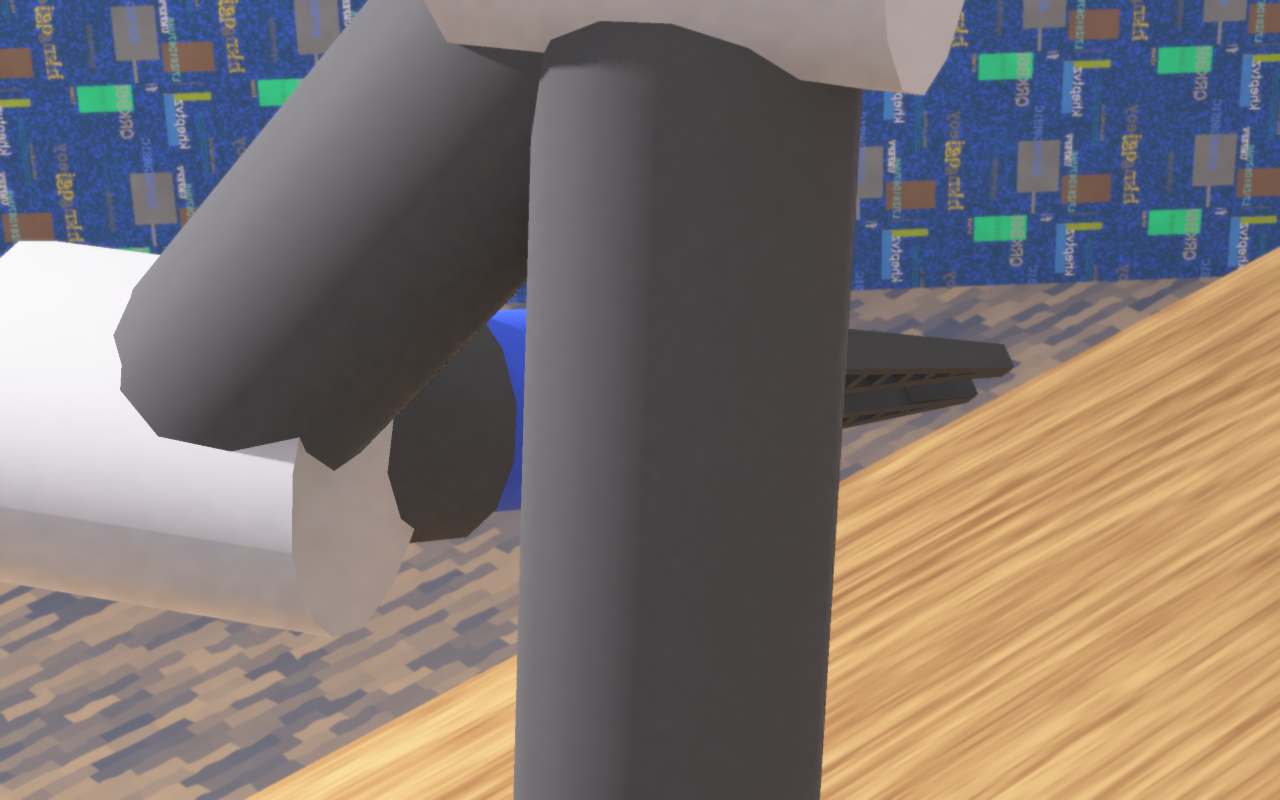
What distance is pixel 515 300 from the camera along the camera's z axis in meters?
3.444

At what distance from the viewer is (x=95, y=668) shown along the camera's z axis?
2.828 m

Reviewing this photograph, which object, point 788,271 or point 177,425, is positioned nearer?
point 788,271

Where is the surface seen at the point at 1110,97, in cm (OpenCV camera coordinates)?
(50.7, -32.6, 334.8)

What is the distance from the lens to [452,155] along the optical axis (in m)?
0.580

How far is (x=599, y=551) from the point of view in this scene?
570 millimetres

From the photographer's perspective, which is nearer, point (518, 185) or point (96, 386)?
point (518, 185)

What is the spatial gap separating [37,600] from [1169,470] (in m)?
1.775

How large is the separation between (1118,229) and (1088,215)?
0.039 meters

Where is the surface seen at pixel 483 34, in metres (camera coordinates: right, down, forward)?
(-0.028, -0.065, 0.557)

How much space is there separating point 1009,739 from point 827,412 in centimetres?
63.0

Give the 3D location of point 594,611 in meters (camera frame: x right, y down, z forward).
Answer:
(-0.008, 0.039, 0.574)

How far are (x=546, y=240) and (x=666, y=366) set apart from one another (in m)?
0.033

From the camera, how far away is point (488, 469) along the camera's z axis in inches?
28.25

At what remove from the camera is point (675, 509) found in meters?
0.563

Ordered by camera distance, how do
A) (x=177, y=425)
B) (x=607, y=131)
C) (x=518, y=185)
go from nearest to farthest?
(x=607, y=131)
(x=518, y=185)
(x=177, y=425)

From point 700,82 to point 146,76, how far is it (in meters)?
2.829

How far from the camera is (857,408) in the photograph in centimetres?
84.4

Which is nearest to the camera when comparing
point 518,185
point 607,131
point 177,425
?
point 607,131

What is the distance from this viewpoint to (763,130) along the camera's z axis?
543 mm

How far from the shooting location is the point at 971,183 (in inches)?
133.54

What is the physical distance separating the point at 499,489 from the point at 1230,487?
68.0cm

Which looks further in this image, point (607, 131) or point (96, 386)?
point (96, 386)
